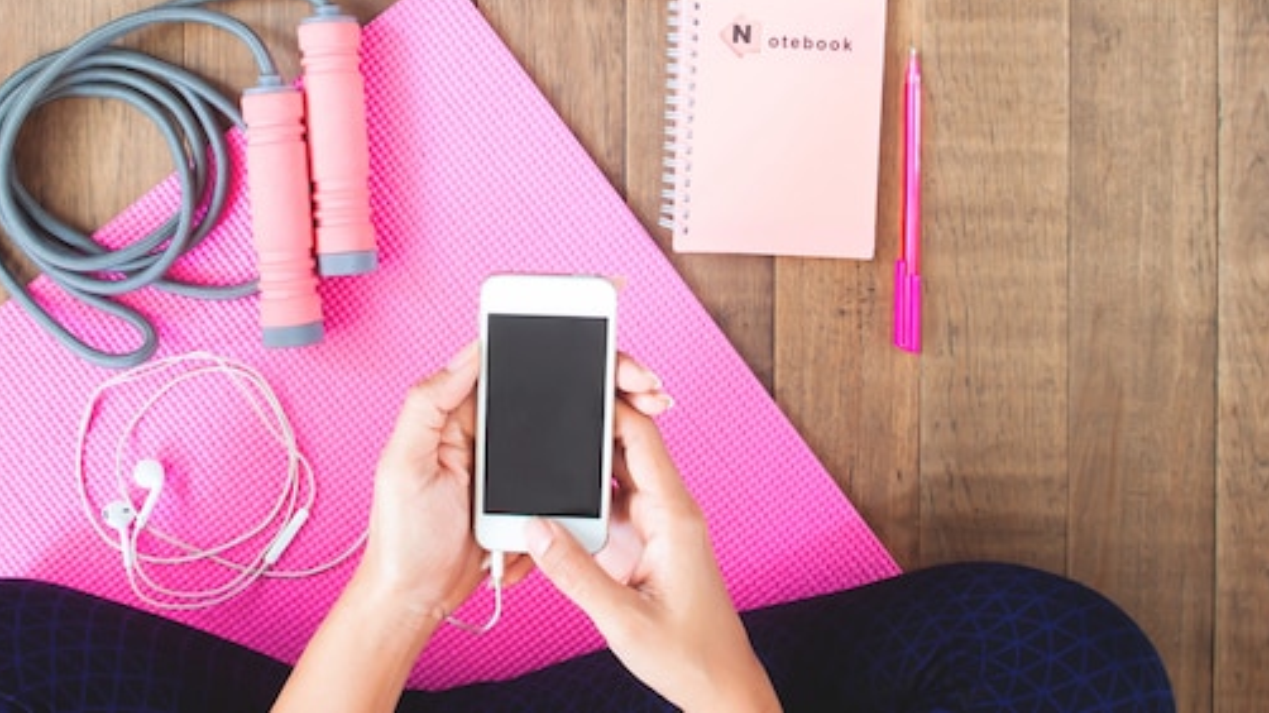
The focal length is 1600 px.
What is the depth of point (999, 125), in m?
0.850
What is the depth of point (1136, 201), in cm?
85.5
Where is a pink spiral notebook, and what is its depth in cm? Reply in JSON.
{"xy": [774, 112], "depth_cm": 83.6}
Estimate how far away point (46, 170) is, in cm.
83.0
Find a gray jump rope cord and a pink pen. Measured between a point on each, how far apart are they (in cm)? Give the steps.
Gray jump rope cord: pixel (178, 130), depth ≈ 83.1 cm
Pink pen: pixel (911, 216), depth ≈ 83.8 cm
Offset across the image ≈ 38.4 cm
Depth offset = 83.8 − 83.1 = 0.7 cm
Straight-line distance = √(offset across the image² + depth offset²) = √(38.4² + 0.7²) = 38.4 cm
